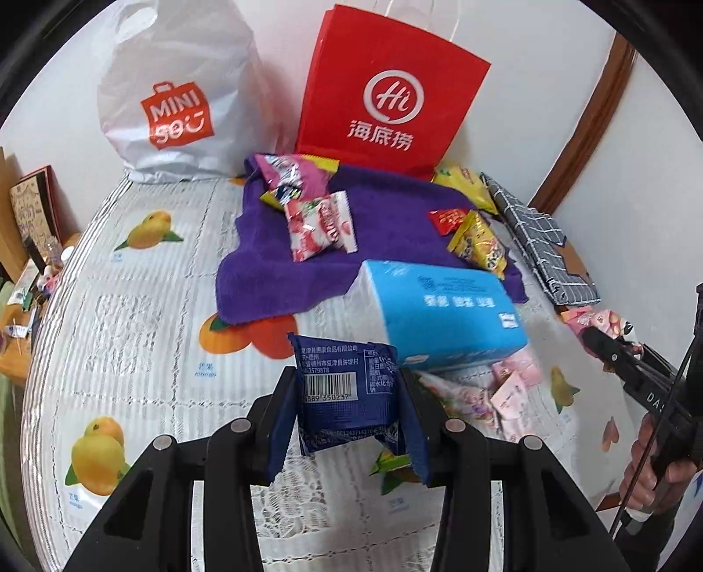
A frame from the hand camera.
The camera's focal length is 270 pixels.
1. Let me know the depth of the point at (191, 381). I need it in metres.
0.173
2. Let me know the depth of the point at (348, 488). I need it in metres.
0.154
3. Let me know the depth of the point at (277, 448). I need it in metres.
0.072
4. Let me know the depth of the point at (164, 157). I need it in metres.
0.256
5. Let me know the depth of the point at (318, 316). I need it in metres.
0.238
